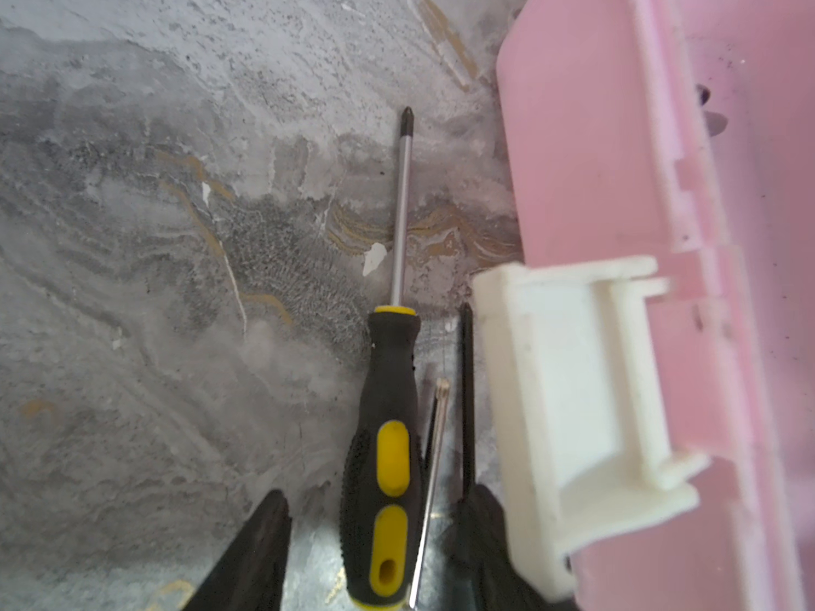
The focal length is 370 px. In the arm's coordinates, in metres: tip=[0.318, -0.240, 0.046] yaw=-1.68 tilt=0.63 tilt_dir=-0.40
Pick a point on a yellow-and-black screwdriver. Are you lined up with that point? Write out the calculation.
Yellow-and-black screwdriver: pixel (388, 472)
Where the gripper would land, going straight down: (363, 493)
Error right in the picture ≈ 0.008 m
Error up in the picture ≈ 0.005 m
Picture right, in the arm's axes = (cos(yaw), sin(yaw)) = (cos(-1.68), sin(-1.68)) = (-0.109, -0.994)
Picture up, in the arm's axes = (-sin(yaw), cos(yaw)) = (0.994, -0.109)
Move = error right × picture right + error up × picture up = 0.008 × (-0.109, -0.994) + 0.005 × (0.994, -0.109) = (0.004, -0.008) m
Goal = tip + move = (0.318, -0.240) + (0.004, -0.008) = (0.322, -0.248) m
Distance to move = √(0.004² + (-0.008)²) = 0.009 m
Lined up (within 0.02 m)? 0.009 < 0.02, so yes
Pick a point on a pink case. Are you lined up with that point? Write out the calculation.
Pink case: pixel (601, 159)
Where the gripper would land, going straight down: (363, 493)
Error right in the picture ≈ 0.059 m
Error up in the picture ≈ 0.086 m
Picture right, in the arm's axes = (cos(yaw), sin(yaw)) = (cos(-1.68), sin(-1.68)) = (-0.109, -0.994)
Picture up, in the arm's axes = (-sin(yaw), cos(yaw)) = (0.994, -0.109)
Move = error right × picture right + error up × picture up = 0.059 × (-0.109, -0.994) + 0.086 × (0.994, -0.109) = (0.079, -0.068) m
Goal = tip + move = (0.318, -0.240) + (0.079, -0.068) = (0.397, -0.308) m
Distance to move = √(0.079² + (-0.068)²) = 0.104 m
Lined up (within 0.02 m)? 0.104 ≥ 0.02, so no
